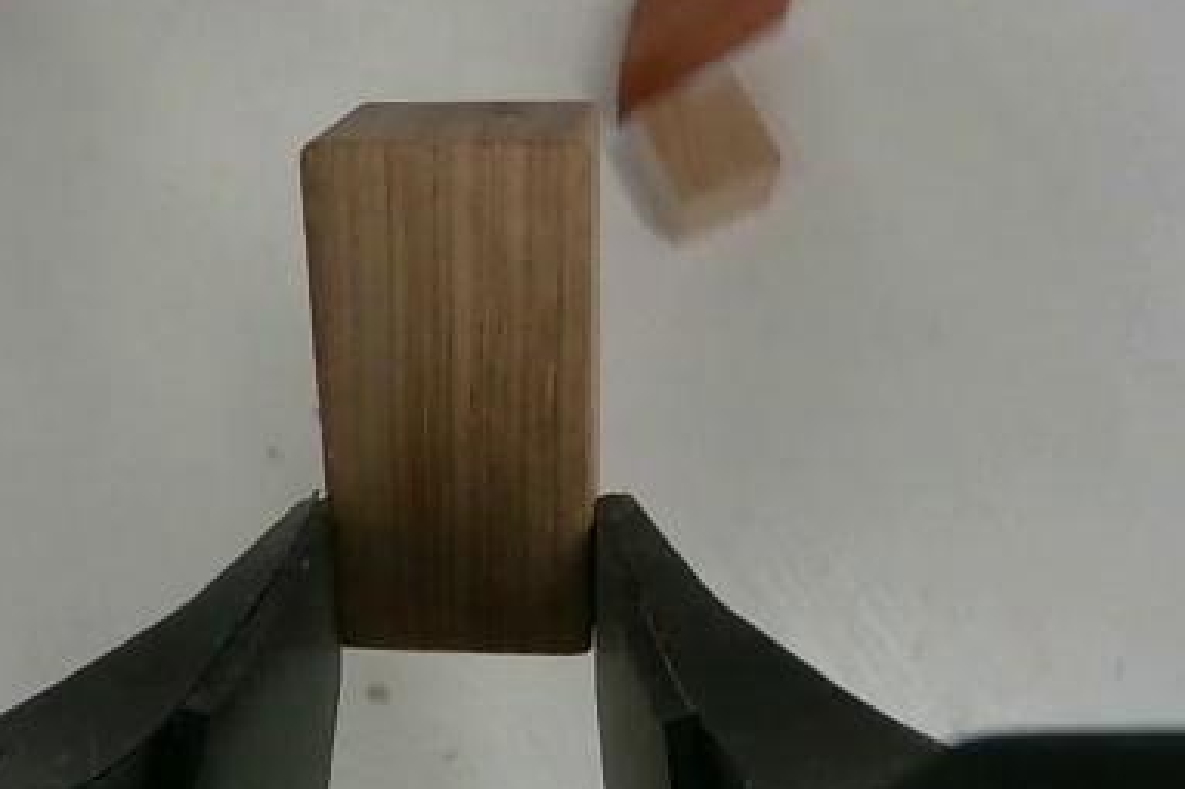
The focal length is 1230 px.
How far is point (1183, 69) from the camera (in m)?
0.346
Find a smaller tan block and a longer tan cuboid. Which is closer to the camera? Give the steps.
Smaller tan block: at (710, 150), depth ≈ 31.8 cm
Longer tan cuboid: at (450, 218), depth ≈ 13.2 cm
Comparison: 13.2 < 31.8
Closer: longer tan cuboid
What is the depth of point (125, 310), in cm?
34.8
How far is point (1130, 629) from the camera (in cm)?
30.6
